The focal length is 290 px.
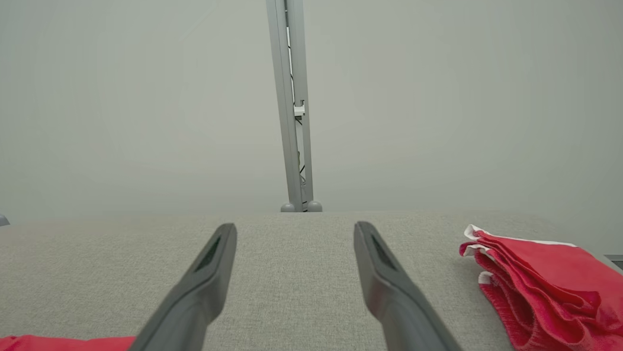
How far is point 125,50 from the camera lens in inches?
26.41

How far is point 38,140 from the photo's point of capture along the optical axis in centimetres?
75.7

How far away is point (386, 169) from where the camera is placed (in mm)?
748

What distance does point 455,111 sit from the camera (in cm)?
68.8

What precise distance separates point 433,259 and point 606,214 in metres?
0.727

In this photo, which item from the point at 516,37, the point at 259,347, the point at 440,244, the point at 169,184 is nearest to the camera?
the point at 259,347

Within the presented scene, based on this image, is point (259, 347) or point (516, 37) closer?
point (259, 347)

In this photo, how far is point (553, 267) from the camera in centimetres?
23.3

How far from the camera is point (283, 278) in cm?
31.6

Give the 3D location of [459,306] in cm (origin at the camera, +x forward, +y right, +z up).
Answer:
(27.5, 14.0, -12.4)

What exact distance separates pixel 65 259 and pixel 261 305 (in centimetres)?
31.4

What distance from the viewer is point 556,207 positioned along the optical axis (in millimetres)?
755

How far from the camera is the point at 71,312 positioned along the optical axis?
0.276 meters

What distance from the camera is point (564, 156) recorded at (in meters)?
0.708

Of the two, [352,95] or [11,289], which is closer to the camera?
[11,289]

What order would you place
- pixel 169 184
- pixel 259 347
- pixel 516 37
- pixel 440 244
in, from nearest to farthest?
pixel 259 347, pixel 440 244, pixel 516 37, pixel 169 184

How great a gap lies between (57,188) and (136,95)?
418 millimetres

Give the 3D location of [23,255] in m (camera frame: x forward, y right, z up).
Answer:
(0.396, -0.442, -0.121)

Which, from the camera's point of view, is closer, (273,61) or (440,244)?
(440,244)

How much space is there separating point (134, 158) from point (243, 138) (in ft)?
1.032

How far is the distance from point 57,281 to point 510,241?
0.511 m

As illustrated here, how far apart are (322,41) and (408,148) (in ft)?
1.024

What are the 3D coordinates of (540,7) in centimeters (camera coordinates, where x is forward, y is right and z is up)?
(60.9, 44.1, 32.4)
